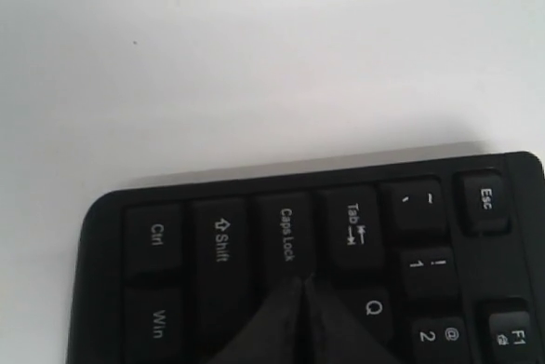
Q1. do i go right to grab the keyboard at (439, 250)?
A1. Yes

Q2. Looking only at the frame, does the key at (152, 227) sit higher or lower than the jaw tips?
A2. Higher

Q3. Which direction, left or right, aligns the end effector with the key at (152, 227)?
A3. Left

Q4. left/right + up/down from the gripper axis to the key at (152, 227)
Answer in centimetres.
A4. Left 4.3 centimetres, then up 2.1 centimetres

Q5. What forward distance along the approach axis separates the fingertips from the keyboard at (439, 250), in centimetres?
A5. 1.4 centimetres

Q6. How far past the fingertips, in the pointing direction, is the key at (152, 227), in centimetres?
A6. 2.3 centimetres

